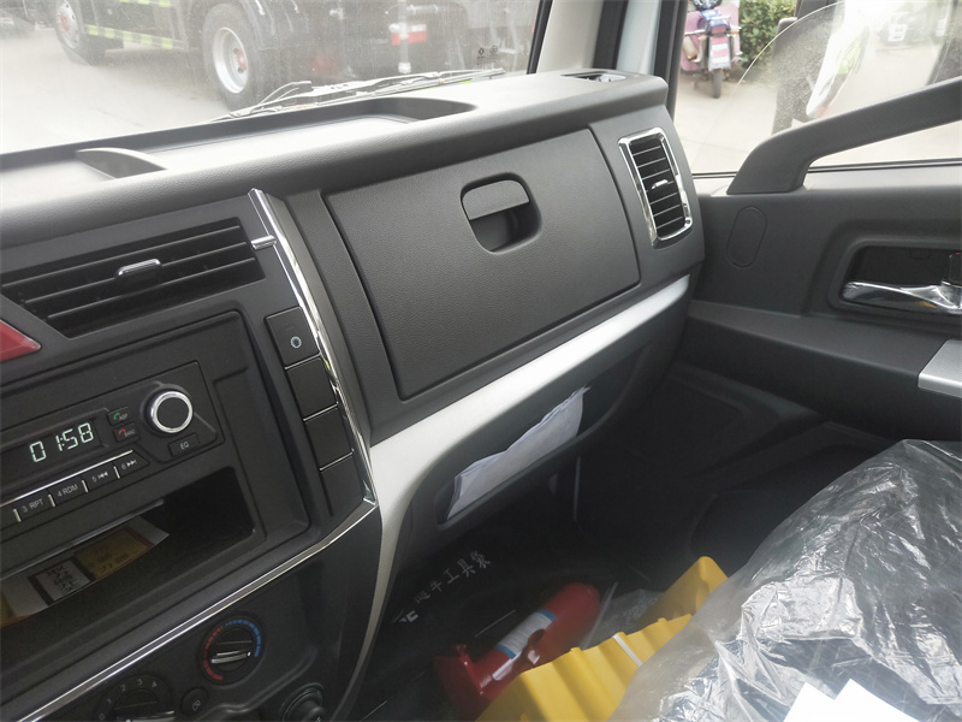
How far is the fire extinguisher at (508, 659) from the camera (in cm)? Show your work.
Edges: (445, 692), (600, 601)
Actual size ≈ 27.6 cm
Size in pixels = √((600 - 445)² + (692 - 601)²) = 180 px
Focal length ≈ 690 px
Distance = focal length · actual size / size in pixels = 690 · 27.6 / 180 = 105.8 cm
